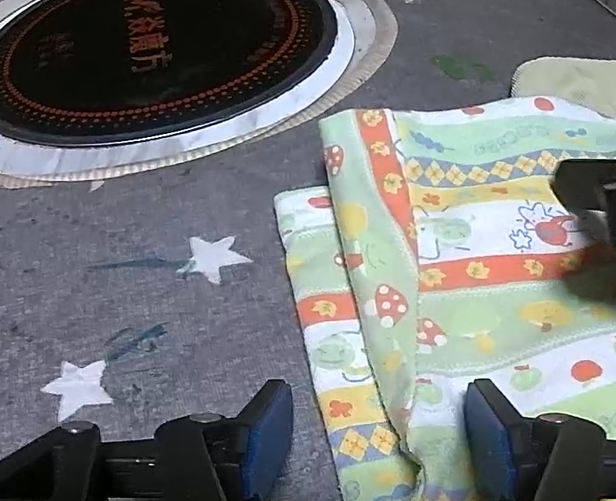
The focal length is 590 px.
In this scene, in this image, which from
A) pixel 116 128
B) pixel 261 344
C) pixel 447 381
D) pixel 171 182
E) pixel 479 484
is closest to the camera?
pixel 479 484

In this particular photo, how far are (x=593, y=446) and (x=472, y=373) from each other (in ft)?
0.247

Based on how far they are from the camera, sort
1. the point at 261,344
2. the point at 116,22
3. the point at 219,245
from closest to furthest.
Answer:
the point at 261,344 < the point at 219,245 < the point at 116,22

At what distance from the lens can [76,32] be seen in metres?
0.346

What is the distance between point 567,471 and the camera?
0.079 meters

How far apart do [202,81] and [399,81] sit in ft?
0.345

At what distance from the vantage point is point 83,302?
0.201 metres

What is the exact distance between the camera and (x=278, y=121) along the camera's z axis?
0.900 feet

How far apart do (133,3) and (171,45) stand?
0.250 ft

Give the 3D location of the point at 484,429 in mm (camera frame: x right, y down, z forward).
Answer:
(39, 40, 123)

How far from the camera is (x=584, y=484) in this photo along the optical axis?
7.5 cm

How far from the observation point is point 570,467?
81mm

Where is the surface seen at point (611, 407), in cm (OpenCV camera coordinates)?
(8.7, 4.6, 14.9)

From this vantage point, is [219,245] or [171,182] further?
[171,182]

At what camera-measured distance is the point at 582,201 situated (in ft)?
0.640

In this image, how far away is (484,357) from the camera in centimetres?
16.7

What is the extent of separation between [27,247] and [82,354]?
6.0 cm

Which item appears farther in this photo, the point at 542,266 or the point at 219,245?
the point at 219,245

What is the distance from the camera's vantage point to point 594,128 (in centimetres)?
23.7

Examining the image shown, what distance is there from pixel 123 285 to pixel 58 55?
0.661 feet

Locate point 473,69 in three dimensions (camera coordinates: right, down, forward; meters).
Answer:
(0.091, -0.102, 0.308)

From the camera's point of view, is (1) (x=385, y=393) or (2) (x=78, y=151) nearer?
(1) (x=385, y=393)

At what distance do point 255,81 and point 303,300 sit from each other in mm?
155
